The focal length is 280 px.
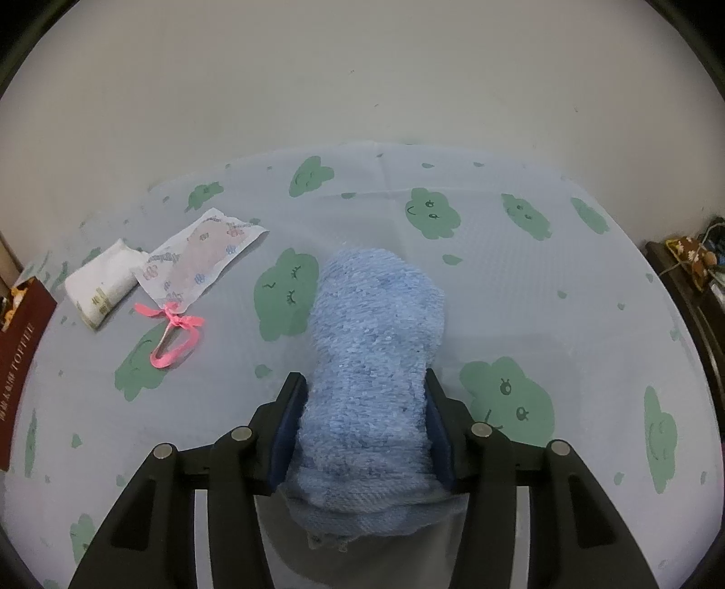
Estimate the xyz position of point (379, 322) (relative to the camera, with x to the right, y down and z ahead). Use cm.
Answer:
(0.6, 0.6, 10.1)

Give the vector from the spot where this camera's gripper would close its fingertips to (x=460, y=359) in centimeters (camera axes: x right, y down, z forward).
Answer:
(4.7, -1.1, 0.0)

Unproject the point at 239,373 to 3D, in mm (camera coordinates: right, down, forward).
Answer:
(-63, 34, 131)

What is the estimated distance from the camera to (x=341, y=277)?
0.112 metres

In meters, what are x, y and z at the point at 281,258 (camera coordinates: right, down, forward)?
(-0.055, -0.033, 0.183)

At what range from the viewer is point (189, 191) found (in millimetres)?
272

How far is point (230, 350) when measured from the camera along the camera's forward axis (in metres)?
0.140

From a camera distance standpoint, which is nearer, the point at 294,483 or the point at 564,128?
the point at 294,483

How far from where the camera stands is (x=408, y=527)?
2.72 inches

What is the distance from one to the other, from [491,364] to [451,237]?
0.101 meters

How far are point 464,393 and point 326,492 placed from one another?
0.078 metres

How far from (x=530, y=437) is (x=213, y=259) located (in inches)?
9.06

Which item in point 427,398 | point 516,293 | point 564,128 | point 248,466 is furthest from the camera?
point 564,128

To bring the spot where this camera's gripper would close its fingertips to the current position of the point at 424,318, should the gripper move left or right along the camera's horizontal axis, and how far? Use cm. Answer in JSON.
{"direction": "right", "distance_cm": 2.4}

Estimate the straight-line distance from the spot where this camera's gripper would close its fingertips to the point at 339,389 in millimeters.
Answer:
44

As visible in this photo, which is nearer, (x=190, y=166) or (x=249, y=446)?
(x=249, y=446)

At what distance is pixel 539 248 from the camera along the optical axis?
0.180 m

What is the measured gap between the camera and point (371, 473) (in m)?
0.071

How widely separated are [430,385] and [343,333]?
0.037m

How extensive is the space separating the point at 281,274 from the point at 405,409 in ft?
0.400

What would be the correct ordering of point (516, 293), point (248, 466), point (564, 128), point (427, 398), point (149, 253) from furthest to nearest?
point (564, 128) > point (149, 253) > point (516, 293) > point (427, 398) > point (248, 466)

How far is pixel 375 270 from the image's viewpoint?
11.5 cm

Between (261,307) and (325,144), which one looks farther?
(325,144)

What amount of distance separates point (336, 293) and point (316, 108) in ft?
0.912

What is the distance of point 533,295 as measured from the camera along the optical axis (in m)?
0.152

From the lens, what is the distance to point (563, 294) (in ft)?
0.497

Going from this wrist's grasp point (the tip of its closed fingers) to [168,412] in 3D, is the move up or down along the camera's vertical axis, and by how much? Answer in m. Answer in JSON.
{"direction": "down", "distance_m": 0.021}
